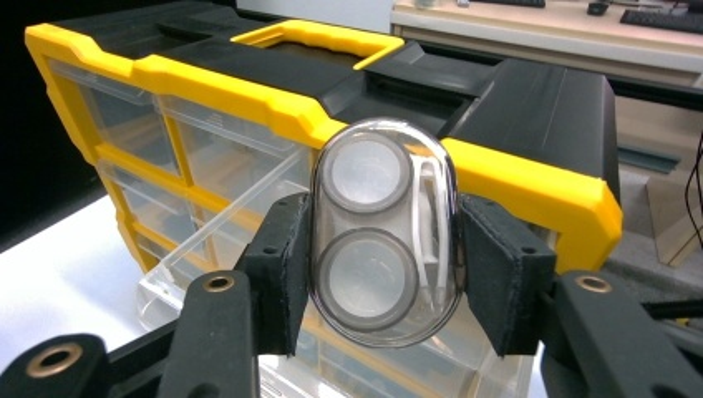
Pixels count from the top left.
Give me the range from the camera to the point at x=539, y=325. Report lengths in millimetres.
~72 mm
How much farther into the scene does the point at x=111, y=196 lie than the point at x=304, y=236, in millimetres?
~271 mm
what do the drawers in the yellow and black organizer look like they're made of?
They look like clear plastic.
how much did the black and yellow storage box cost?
Can't tell its price from the photo.
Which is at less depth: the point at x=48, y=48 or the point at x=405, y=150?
the point at x=405, y=150
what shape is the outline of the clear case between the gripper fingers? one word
Oval
